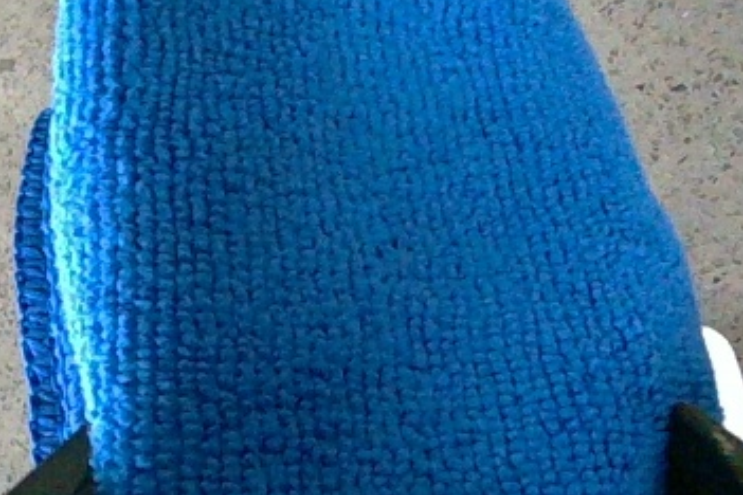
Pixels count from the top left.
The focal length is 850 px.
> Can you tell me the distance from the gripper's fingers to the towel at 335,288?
The Euclidean distance from the gripper fingertips to the towel at 335,288 is 2.3 cm.
